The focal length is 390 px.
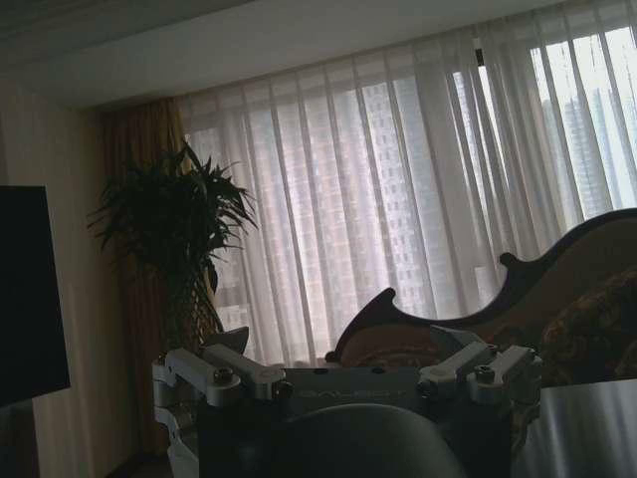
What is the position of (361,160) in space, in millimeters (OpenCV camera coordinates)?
(263, -511, 2434)

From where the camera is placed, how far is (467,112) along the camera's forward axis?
2.352 meters

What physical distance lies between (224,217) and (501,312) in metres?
1.495

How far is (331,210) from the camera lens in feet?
8.033

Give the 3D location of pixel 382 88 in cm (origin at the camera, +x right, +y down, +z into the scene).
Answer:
(39.4, -96.6, 243.4)

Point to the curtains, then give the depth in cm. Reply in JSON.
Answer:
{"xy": [398, 199], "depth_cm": 238.7}

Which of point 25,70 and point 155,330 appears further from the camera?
point 155,330

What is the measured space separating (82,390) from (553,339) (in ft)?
7.451

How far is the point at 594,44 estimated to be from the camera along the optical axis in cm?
227.3

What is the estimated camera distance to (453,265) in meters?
2.318

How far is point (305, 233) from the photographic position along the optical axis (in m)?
2.468

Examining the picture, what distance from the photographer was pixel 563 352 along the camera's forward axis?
139.7 centimetres

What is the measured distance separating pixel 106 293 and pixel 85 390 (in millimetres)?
564

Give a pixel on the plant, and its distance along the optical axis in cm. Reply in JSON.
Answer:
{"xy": [175, 239], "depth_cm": 176.1}

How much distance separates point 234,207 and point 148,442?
156.5 cm

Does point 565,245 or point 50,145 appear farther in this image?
point 50,145

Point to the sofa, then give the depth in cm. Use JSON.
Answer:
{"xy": [557, 310], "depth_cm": 159.6}

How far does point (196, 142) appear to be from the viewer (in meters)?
2.609

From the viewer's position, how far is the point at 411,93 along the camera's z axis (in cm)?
240.5
